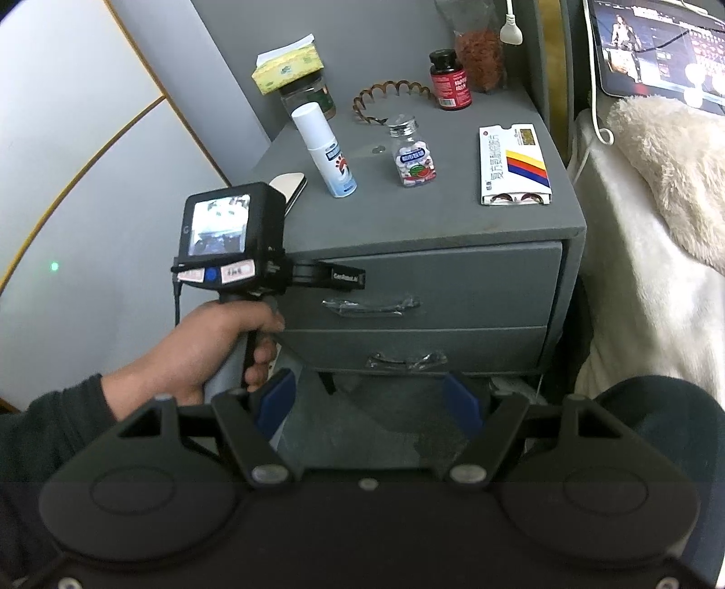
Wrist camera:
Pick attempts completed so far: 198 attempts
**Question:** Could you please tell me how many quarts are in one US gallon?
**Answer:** There are four quarts in one US gallon.

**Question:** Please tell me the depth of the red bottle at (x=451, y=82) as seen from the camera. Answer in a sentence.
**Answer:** I'd estimate 45.1 centimetres.

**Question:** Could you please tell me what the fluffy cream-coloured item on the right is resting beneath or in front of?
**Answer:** The lit screen

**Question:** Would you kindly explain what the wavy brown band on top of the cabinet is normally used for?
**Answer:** It is normally worn on the head to hold hair back from the face.

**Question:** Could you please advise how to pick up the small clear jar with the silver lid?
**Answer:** Grip it gently but firmly around its body and keep it upright.

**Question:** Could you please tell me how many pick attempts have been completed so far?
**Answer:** 198 attempts

